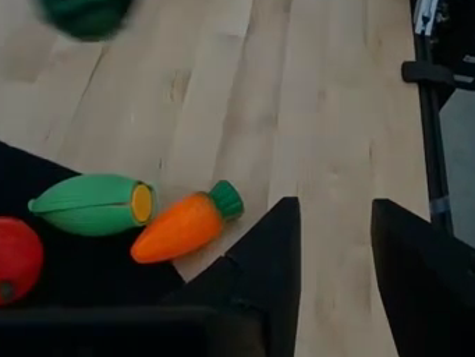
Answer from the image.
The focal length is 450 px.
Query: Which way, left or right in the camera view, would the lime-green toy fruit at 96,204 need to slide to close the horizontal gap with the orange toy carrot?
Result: right
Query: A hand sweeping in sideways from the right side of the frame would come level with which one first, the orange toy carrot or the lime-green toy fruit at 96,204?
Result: the orange toy carrot
